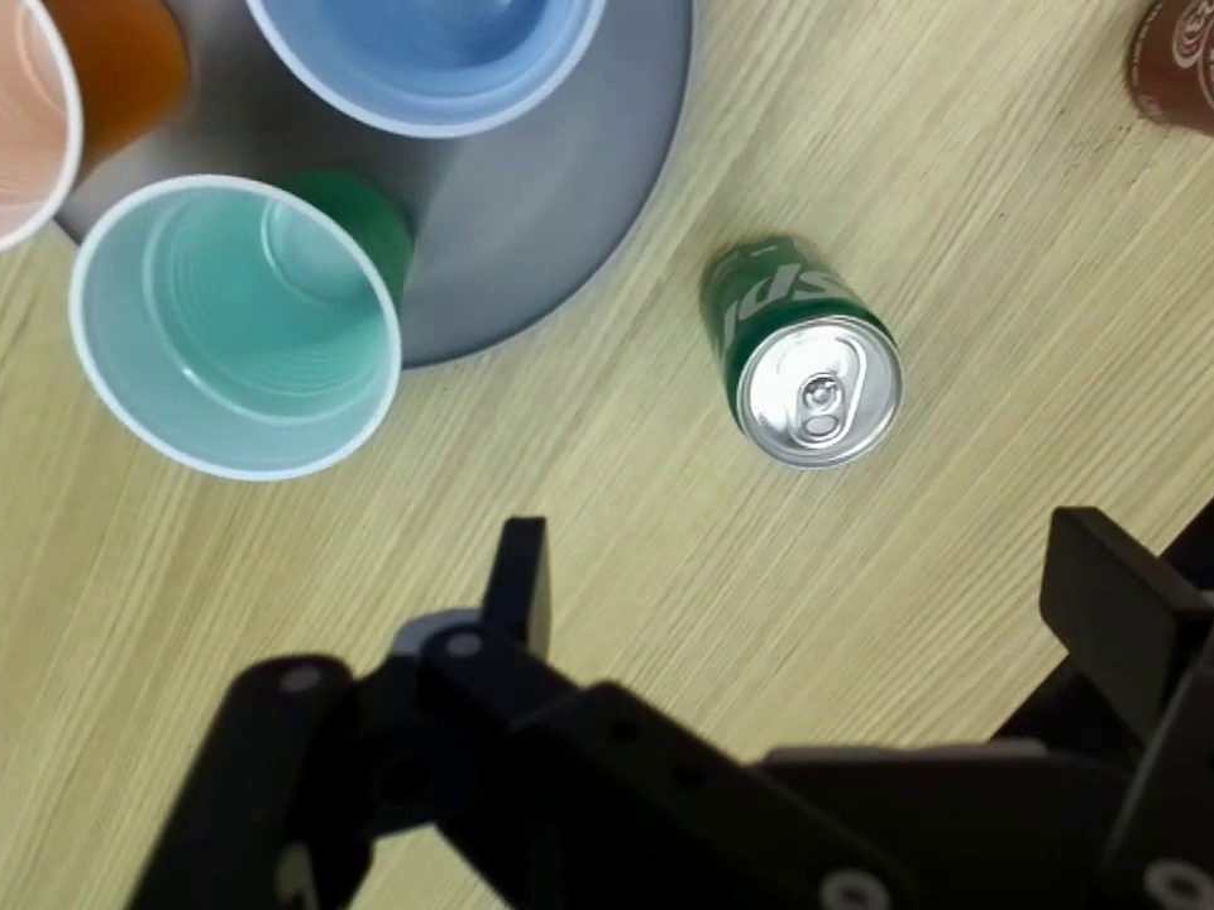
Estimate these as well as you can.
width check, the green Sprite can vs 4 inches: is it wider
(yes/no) No.
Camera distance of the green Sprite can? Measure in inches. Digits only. 11.6
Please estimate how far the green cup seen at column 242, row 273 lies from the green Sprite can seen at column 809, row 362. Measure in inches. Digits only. 7.7
